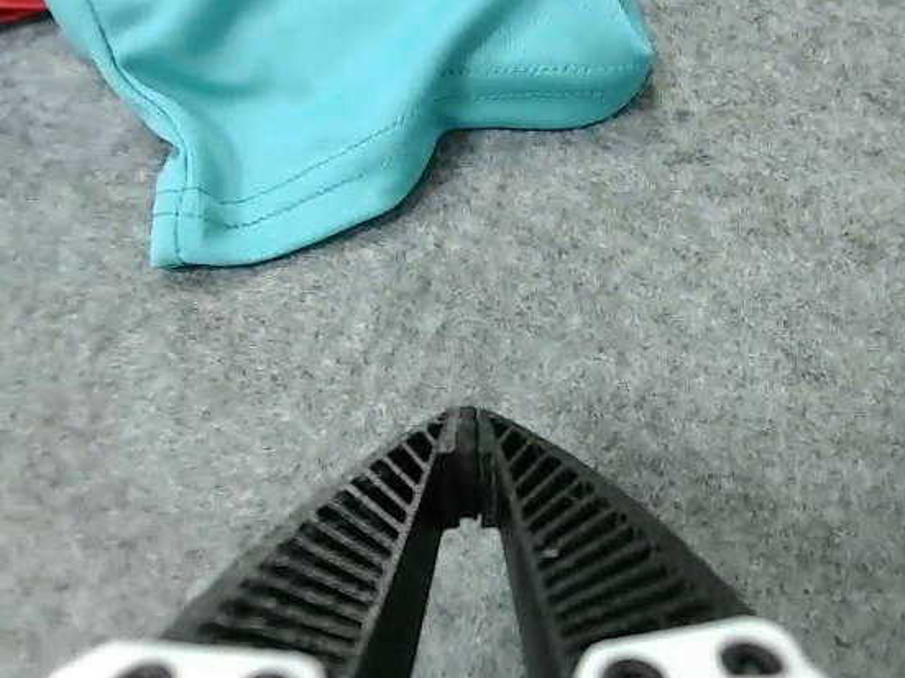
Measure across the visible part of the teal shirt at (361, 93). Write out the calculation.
Real size ≈ 13.3 cm
Endpoints: (119, 93), (636, 93)
Size in pixels = 636 − 119 = 517 px
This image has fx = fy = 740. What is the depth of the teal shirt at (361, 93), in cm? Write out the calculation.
Distance = focal length × real size ÷ size in pixels = 740 × 13.3 ÷ 517 = 19.0 cm
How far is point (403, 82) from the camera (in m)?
0.187
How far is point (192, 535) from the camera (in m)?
0.169
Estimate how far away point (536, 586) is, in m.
0.088
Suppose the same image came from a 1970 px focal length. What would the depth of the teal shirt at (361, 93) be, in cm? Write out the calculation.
Distance = focal length × real size ÷ size in pixels = 1970 × 13.3 ÷ 517 = 50.7 cm
